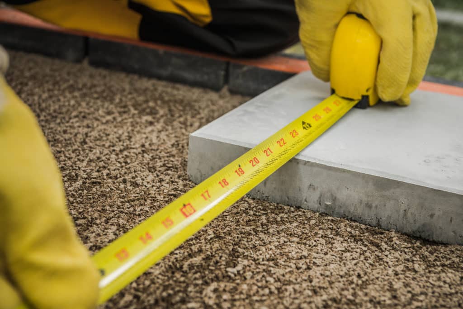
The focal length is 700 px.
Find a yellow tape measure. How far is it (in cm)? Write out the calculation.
Location: (248, 165)
Endpoints: (99, 297), (380, 46)
Apparent size = sqrt((380 - 99)**2 + (297 - 46)**2) = 377 px
Physical size ~ 34.5 cm
Depth = focal length * physical size / apparent size = 700 * 34.5 / 377 = 64.1 cm
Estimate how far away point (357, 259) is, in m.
0.635
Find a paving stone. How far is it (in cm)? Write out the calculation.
Location: (253, 78)
Endpoints: (228, 79), (293, 75)
Apparent size = sqrt((293 - 228)**2 + (79 - 75)**2) = 65 px
Physical size ~ 8.9 cm
Depth = focal length * physical size / apparent size = 700 * 8.9 / 65 = 95.8 cm
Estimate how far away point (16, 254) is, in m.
0.509
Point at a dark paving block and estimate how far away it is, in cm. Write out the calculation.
Location: (158, 63)
Endpoints: (89, 49), (226, 75)
Apparent size = sqrt((226 - 89)**2 + (75 - 49)**2) = 139 px
Physical size ~ 19.5 cm
Depth = focal length * physical size / apparent size = 700 * 19.5 / 139 = 98.2 cm
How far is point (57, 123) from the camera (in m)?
0.812
